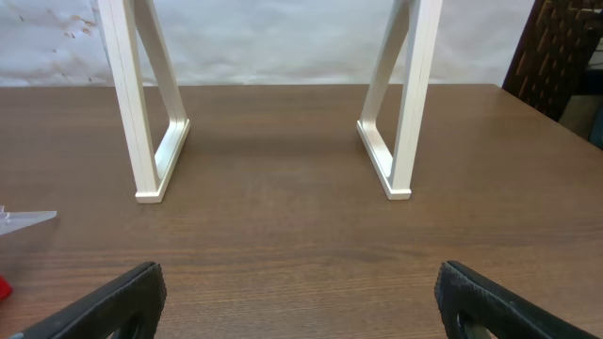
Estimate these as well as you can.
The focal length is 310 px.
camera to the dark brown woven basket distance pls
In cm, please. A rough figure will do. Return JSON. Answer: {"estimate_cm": 66}
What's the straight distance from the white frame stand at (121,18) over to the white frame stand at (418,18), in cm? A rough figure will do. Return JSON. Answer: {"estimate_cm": 27}
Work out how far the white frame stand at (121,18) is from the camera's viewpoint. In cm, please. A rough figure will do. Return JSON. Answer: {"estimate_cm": 27}
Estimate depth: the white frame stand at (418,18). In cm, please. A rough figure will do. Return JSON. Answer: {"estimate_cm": 29}
